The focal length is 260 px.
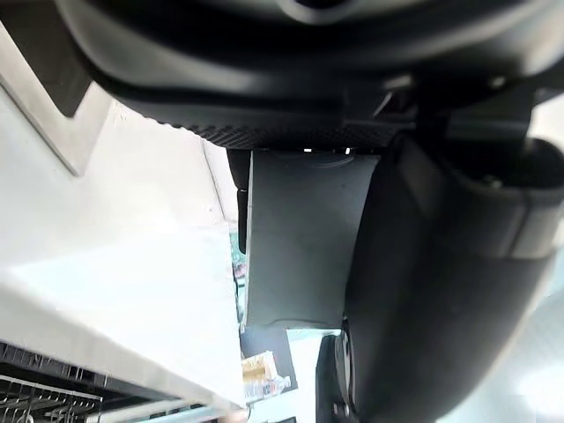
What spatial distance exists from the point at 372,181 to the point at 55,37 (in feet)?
0.74

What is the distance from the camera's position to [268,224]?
8.5 centimetres

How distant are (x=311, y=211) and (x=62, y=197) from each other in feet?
0.52

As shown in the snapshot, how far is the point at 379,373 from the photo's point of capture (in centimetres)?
6.5

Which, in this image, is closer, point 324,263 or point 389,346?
point 389,346

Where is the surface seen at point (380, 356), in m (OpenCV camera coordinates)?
(0.020, 0.032, 0.064)

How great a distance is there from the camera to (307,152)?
0.268 ft

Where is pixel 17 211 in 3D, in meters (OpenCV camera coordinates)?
(-0.128, -0.006, 0.118)

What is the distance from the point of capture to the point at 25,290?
0.381 feet

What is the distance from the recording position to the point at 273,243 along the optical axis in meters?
0.09

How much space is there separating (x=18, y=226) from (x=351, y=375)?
15.5 cm

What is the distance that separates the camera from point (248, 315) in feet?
0.30

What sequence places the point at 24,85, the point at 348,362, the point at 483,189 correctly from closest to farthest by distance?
1. the point at 483,189
2. the point at 348,362
3. the point at 24,85

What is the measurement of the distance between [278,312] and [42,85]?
0.18 metres

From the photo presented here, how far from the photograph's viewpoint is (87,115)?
0.632ft

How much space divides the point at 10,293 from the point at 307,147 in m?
0.14

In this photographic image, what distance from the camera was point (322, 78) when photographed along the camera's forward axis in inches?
1.80

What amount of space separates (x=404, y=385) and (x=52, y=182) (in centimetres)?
19.3

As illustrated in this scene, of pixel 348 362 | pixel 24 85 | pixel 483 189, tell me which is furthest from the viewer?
pixel 24 85

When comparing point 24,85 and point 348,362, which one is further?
point 24,85

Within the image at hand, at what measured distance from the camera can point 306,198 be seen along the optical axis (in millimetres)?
83

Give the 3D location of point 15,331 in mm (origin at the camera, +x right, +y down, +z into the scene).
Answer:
(-143, 54, 130)

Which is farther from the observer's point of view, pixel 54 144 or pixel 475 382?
pixel 54 144
